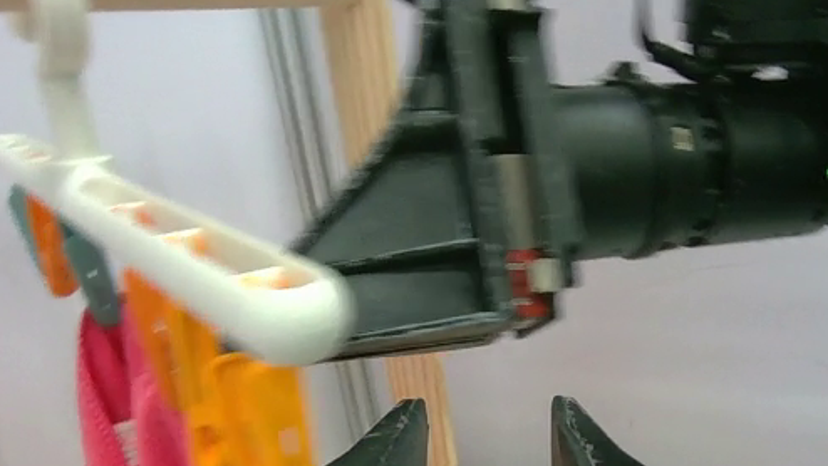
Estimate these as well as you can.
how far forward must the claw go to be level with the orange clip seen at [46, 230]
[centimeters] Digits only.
14.3
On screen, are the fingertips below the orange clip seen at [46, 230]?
yes
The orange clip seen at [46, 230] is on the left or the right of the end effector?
left
